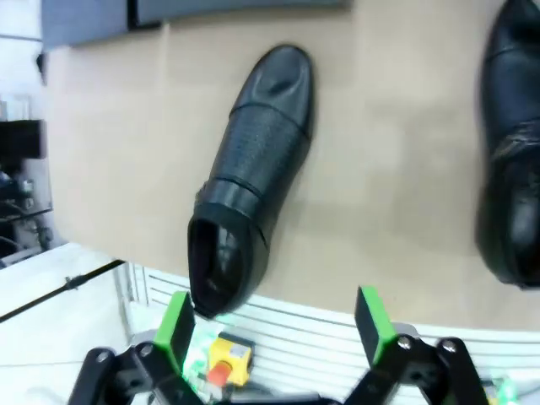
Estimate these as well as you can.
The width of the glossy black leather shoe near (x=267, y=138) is 7.1 centimeters.
